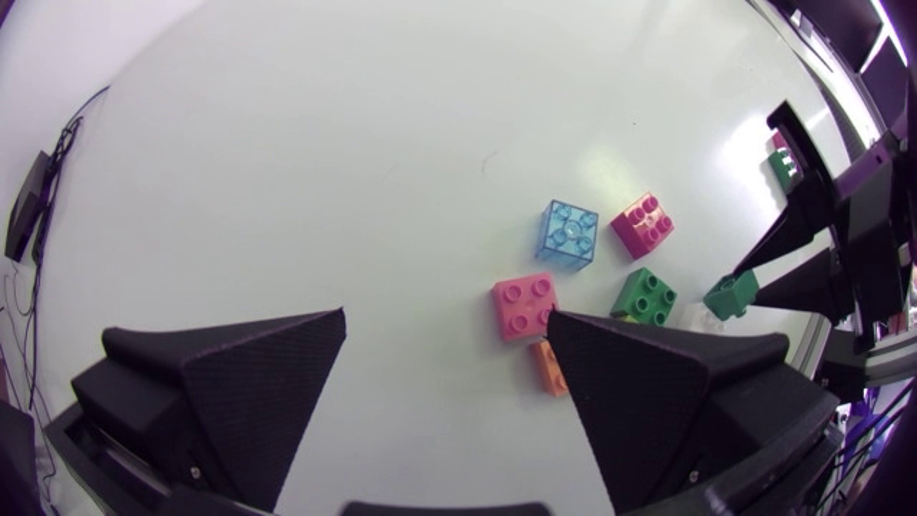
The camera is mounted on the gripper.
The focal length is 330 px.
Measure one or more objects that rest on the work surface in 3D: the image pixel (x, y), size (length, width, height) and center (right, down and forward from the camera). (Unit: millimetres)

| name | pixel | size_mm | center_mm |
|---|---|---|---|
| translucent blue toy block | [568, 234] | [33, 33, 22] | [64, -12, 186] |
| pink toy block | [641, 227] | [35, 31, 23] | [121, -19, 189] |

